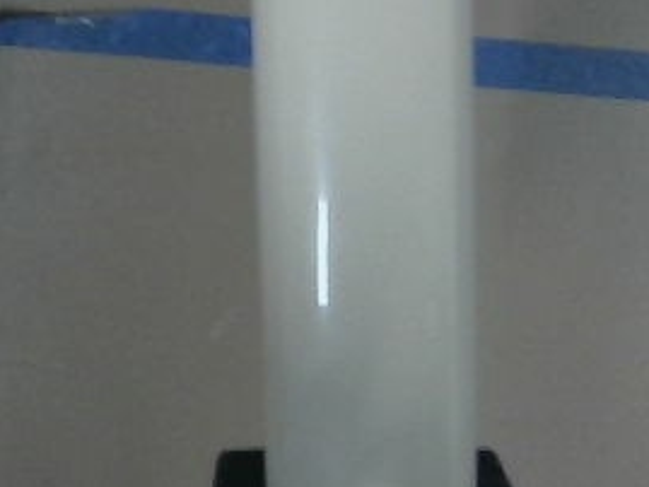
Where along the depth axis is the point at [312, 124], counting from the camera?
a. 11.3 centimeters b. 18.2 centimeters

a.

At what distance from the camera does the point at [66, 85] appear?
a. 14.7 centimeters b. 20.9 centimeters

b.

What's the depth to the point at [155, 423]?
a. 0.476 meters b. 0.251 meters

b.

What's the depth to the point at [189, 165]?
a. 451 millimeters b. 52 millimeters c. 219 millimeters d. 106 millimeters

c.

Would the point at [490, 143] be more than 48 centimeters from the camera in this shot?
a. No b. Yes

a.

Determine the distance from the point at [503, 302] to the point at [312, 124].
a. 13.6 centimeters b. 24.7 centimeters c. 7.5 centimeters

a.

